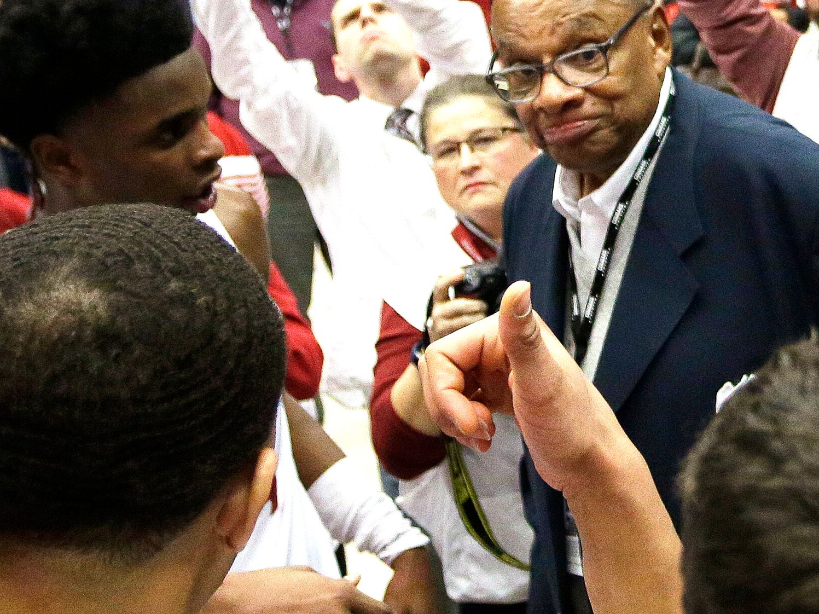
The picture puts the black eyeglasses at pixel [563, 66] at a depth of 7.0 feet.
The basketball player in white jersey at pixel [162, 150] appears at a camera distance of 7.7 feet.
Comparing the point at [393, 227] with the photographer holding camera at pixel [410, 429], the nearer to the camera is the photographer holding camera at pixel [410, 429].
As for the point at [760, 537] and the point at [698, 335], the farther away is the point at [698, 335].
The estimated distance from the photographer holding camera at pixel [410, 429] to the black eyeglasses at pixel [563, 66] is 1.7 feet.
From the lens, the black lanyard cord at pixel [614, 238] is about 7.0 feet away.
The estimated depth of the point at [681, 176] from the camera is 6.9 feet.
